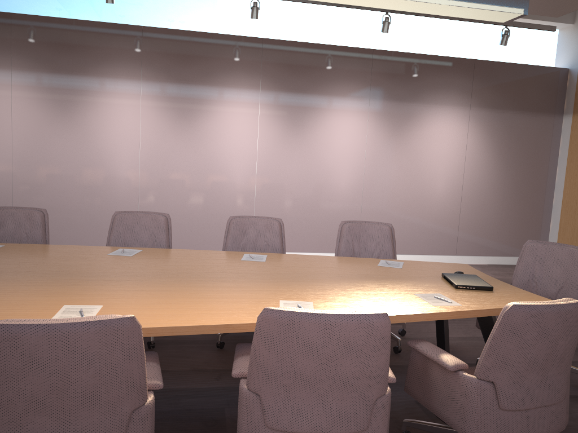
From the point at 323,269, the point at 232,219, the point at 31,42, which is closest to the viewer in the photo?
the point at 323,269

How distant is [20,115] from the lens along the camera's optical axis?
6.29m

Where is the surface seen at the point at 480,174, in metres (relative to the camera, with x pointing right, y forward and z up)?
(2.87, 7.52, 0.63)

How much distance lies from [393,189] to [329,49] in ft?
7.12

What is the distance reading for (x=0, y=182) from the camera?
6354 millimetres

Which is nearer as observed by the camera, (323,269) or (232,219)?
(323,269)

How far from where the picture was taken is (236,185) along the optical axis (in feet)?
22.6

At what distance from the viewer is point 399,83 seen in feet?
23.4

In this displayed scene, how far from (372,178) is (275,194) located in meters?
1.43

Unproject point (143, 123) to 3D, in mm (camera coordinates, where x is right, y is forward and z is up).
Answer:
(-1907, 6569, 1226)

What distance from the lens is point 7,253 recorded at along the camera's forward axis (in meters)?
3.27

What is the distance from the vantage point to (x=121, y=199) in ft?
21.8

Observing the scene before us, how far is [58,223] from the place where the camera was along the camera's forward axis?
654cm

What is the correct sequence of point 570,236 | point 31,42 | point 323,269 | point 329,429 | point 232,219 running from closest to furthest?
point 329,429 < point 323,269 < point 232,219 < point 31,42 < point 570,236

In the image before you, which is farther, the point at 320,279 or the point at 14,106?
the point at 14,106

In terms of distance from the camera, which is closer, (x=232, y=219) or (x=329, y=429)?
(x=329, y=429)

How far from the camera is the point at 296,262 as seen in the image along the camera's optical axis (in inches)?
138

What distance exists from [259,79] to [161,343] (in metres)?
4.10

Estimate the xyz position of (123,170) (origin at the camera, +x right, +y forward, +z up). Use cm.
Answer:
(-218, 660, 61)

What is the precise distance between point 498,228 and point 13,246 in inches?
261

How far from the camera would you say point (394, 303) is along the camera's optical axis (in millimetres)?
2619

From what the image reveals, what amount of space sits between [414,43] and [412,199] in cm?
232

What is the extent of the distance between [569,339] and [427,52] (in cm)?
618
